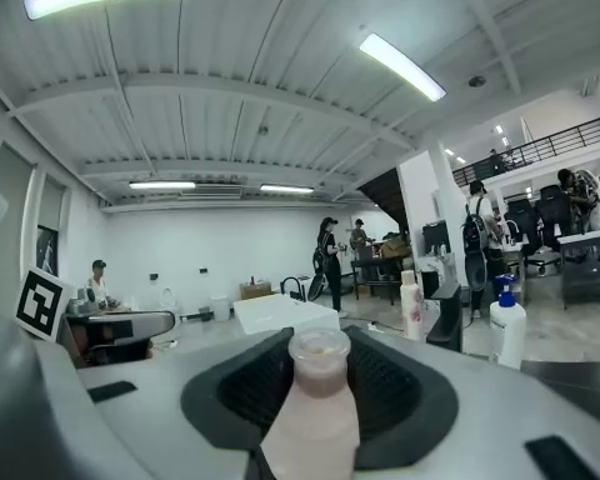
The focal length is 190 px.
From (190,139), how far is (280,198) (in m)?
2.87

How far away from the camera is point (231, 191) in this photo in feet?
13.63

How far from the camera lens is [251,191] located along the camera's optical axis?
4.76 m

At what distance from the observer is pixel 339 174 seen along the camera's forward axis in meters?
4.39

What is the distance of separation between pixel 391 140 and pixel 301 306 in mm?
2956

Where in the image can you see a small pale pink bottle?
[308,426]

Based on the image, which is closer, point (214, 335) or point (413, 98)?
point (413, 98)

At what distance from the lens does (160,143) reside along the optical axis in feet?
7.95

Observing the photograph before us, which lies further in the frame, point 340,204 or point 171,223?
point 340,204

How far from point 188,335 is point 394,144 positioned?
5315 millimetres

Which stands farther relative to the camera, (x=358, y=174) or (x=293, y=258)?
(x=293, y=258)

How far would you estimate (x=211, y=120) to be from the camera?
2.24 metres

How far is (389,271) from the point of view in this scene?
11.956 ft

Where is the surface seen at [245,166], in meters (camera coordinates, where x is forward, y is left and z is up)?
(3.476, 1.060, 1.398)

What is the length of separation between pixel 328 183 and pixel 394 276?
2743 millimetres

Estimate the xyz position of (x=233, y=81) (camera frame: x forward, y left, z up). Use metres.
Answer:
(1.656, 0.761, 1.695)

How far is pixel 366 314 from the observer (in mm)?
3002

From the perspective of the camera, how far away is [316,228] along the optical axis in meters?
5.49
